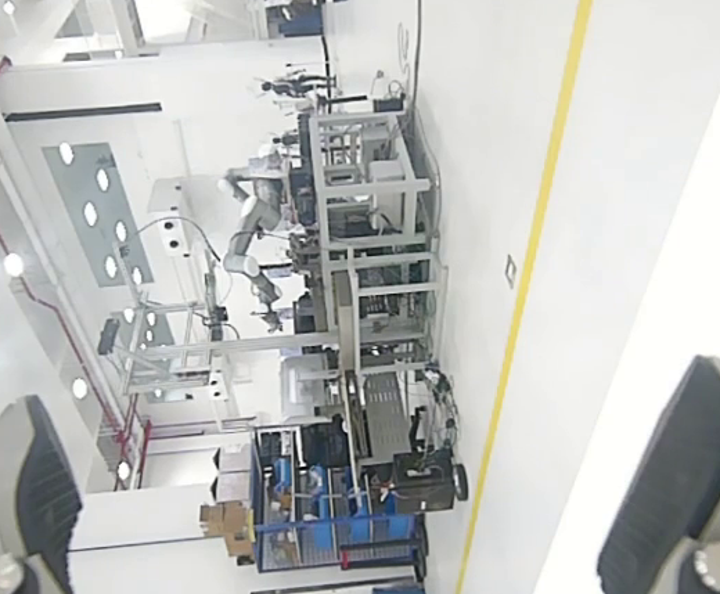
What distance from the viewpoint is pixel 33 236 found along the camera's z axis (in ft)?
40.527

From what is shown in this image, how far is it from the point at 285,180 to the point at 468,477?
8.047ft

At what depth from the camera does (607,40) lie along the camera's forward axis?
6.218ft

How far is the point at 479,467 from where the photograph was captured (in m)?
3.734

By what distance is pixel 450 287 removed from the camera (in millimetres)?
4145

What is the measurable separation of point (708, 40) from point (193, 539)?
6693 mm

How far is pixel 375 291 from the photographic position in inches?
172.95

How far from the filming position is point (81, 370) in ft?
41.830

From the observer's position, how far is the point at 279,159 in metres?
4.780

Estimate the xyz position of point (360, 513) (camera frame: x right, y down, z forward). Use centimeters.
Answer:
(-0.3, 218.9, 597.0)

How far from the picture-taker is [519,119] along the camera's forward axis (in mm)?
2643

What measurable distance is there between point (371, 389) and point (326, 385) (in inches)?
14.80

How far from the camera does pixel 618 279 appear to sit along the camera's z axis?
1.881 metres

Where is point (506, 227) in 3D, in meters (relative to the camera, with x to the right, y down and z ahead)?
(0.664, -0.293, 2.898)

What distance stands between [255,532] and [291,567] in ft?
2.151

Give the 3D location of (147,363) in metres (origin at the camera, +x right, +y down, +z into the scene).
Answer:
(-1.757, 0.581, 5.004)

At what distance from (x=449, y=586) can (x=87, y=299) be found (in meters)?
10.204
